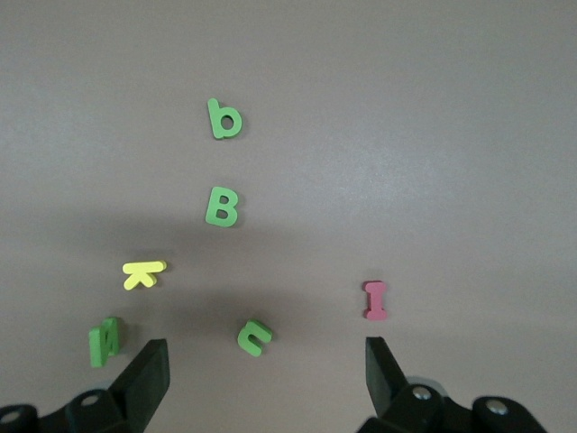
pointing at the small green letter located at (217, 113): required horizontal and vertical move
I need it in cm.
left by 4.6 centimetres, up by 12.9 centimetres
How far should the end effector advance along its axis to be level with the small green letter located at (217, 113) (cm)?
13.1 centimetres
